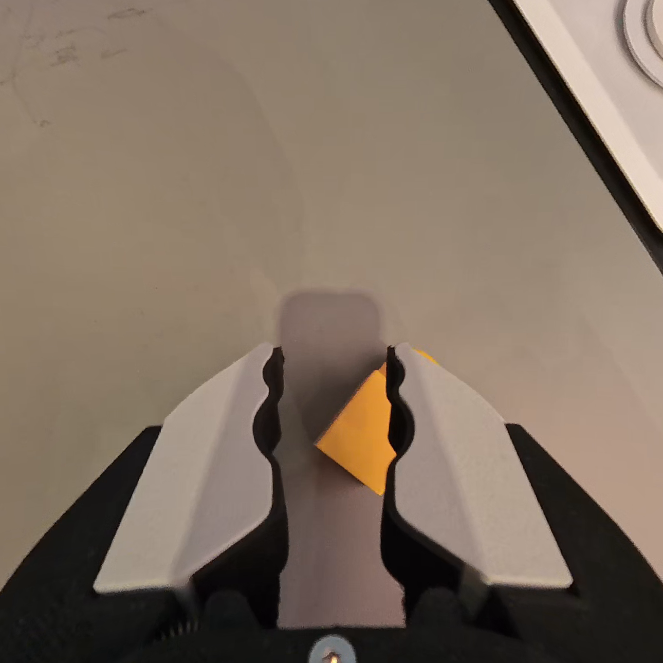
Query: Please verify whether the lens is less than 48 cm from the surface at x=188, y=145.
Result: yes
Query: depth of the surface at x=431, y=77
Result: Somewhere near 23.7 cm.
Query: From the camera's point of view, which is nearer: the surface at x=487, y=113 or the surface at x=135, y=489?
Result: The surface at x=135, y=489, it seems.
Query: How much depth separates the surface at x=112, y=597 from the surface at x=133, y=224?
Result: 14.5 cm more distance.
Query: What's the camera's distance to the surface at x=91, y=284?
Result: Its depth is about 19.3 cm.
